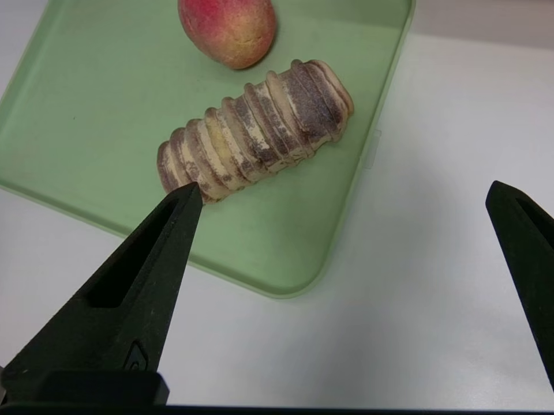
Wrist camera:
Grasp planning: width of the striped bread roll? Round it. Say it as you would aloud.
six centimetres

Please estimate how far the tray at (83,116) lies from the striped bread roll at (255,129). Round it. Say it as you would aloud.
twenty-one centimetres

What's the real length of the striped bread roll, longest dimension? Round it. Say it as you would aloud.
fifteen centimetres

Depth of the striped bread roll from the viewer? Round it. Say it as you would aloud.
twenty-six centimetres

